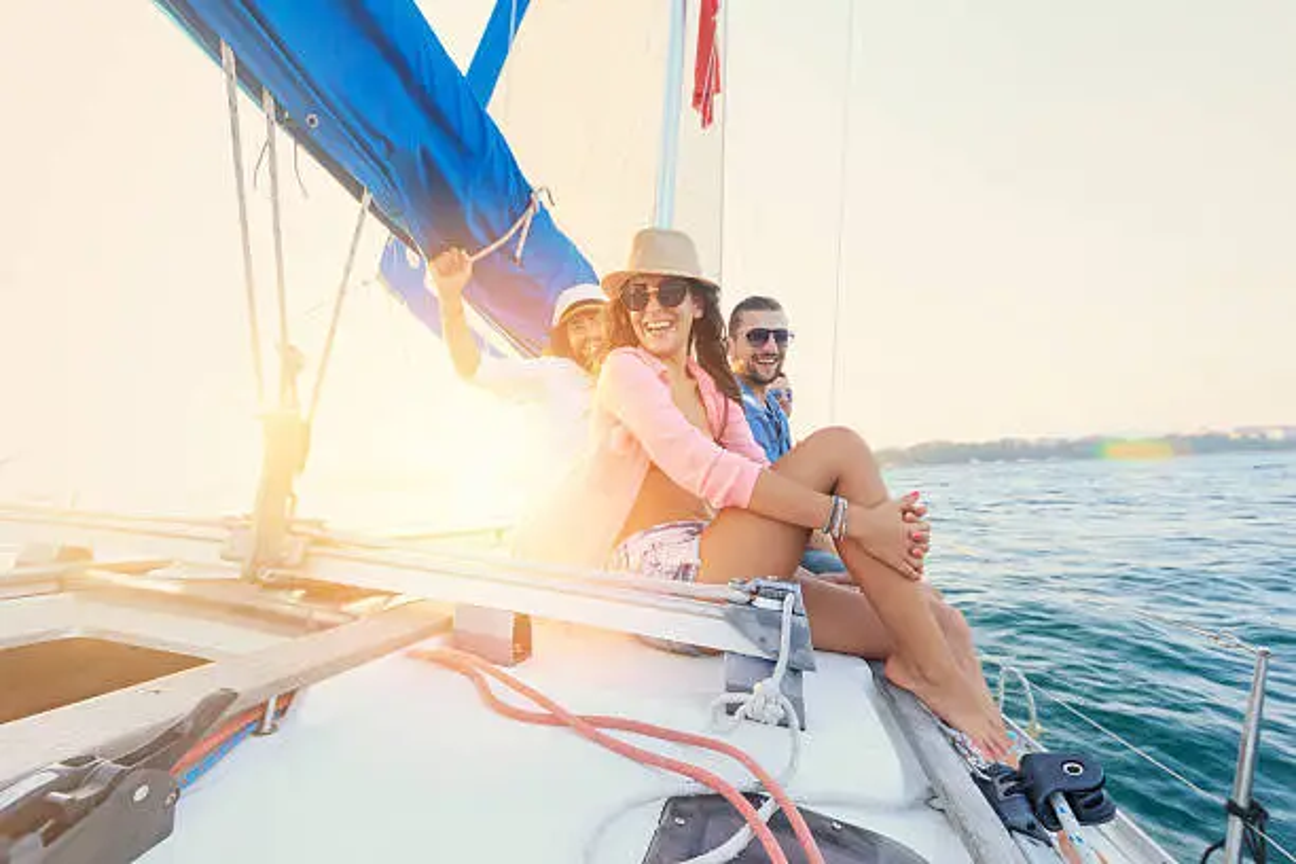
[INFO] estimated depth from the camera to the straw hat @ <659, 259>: 1.63 m
